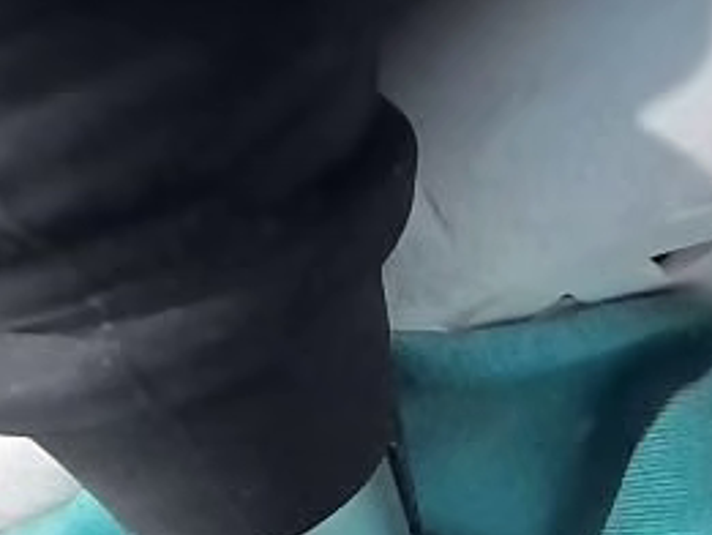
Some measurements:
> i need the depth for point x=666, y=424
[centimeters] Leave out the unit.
8.1
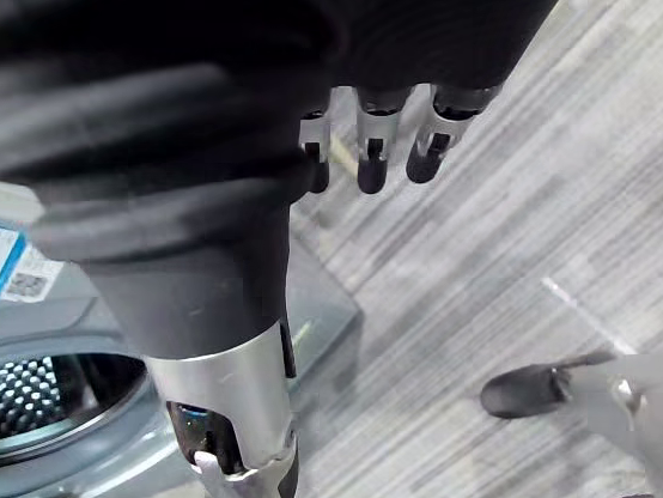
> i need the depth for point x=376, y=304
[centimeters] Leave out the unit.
73.6
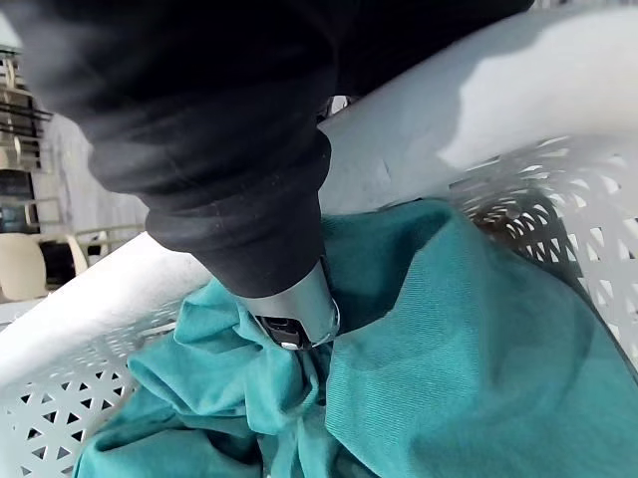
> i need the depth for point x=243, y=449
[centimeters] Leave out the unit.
15.4
